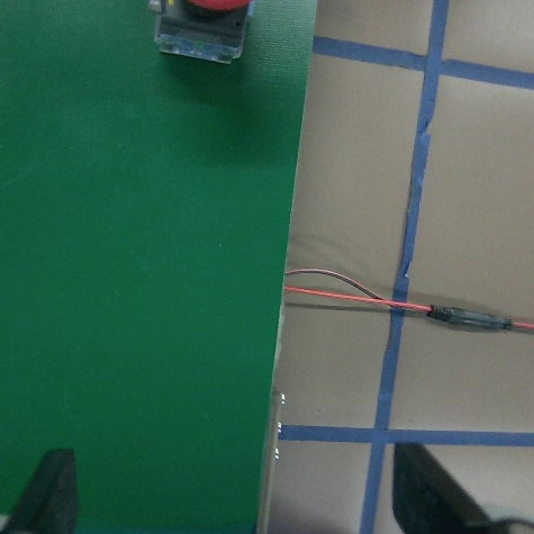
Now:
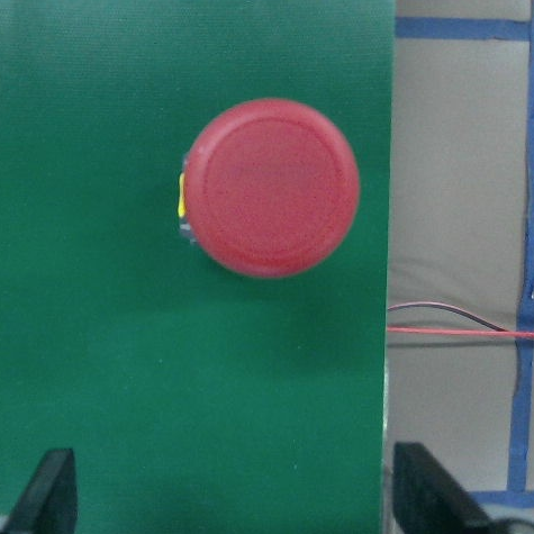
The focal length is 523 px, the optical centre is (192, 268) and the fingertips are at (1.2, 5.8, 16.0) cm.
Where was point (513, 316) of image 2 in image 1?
[390, 289]
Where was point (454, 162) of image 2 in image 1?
[356, 161]
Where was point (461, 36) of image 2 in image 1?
[372, 60]
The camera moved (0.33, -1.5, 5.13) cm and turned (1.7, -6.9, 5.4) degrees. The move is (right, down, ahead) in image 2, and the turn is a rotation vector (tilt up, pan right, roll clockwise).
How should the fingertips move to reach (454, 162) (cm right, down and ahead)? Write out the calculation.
Same point in image 1: (356, 161)
Lens distortion: small
With the camera's turn undone = (356, 161) rotated by (-1.7, 6.9, -5.4) degrees = (416, 154)
Disparity in x = 416 − 454 = -38 px
Pixels from centre = 416 − 192 = 224 px
Depth = (focal length × move right − pixels from centre × move ahead) ÷ disparity = (523 × 0.33 − 224 × 5.13) ÷ (-38) = (172.59 − 1149.12) ÷ (-38) = -976.53 ÷ (-38) = 25.7 cm
Right of the camera = (x − centre x) × depth ÷ focal length = (454 − 192) × 25.7 ÷ 523 = 12.9 cm
Down from the camera = (y − centre y) × depth ÷ focal length = (162 − 268) × 25.7 ÷ 523 = -5.2 cm
From the fingertips = (right, down, depth) − fingertips = (12.9, -5.2, 25.7) − (1.2, 5.8, 16.0) = (11.7, -11.0, 9.7) cm
Between the fingers? no
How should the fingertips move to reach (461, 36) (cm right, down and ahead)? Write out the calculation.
Same point in image 1: (372, 60)
Lens distortion: small
With the camera's turn undone = (372, 60) rotated by (-1.7, 6.9, -5.4) degrees = (422, 49)
Disparity in x = 422 − 461 = -39 px
Pixels from centre = 422 − 192 = 230 px
Depth = (focal length × move right − pixels from centre × move ahead) ÷ disparity = (523 × 0.33 − 230 × 5.13) ÷ (-39) = (172.59 − 1179.9) ÷ (-39) = -1007.31 ÷ (-39) = 25.8 cm
Right of the camera = (x − centre x) × depth ÷ focal length = (461 − 192) × 25.8 ÷ 523 = 13.3 cm
Down from the camera = (y − centre y) × depth ÷ focal length = (36 − 268) × 25.8 ÷ 523 = -11.4 cm
From the fingertips = (right, down, depth) − fingertips = (13.3, -11.4, 25.8) − (1.2, 5.8, 16.0) = (12.1, -17.2, 9.8) cm
Between the fingers? no
